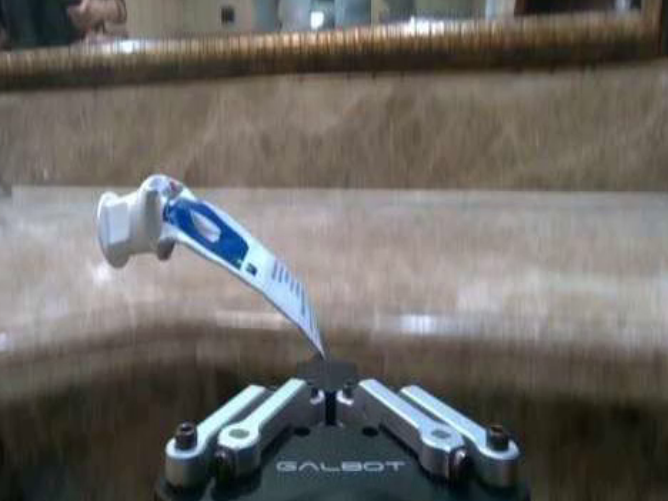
### How far does the camera sit from the spot at pixel 296,92?
0.685 meters

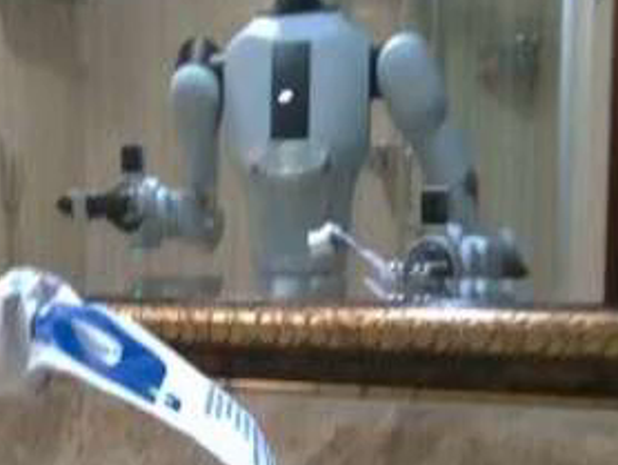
### How far does the camera sit from the spot at pixel 430,12?
2.198 meters

